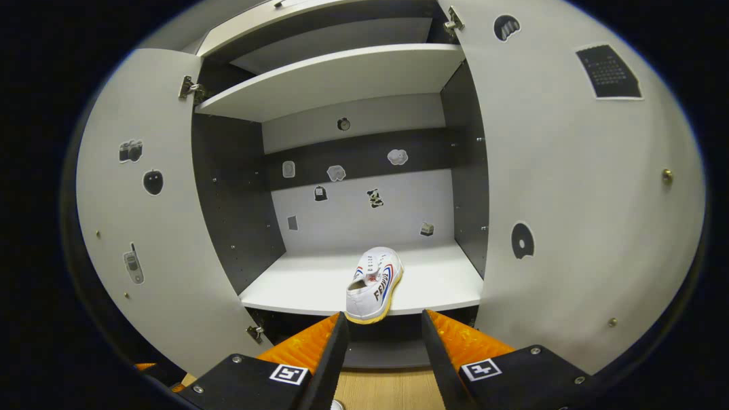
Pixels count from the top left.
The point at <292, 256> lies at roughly 59.0 centimetres from the camera.
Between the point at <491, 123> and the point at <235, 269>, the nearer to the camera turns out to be the point at <491, 123>.
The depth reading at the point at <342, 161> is 55.4 centimetres.
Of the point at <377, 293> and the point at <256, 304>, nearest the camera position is the point at <377, 293>.
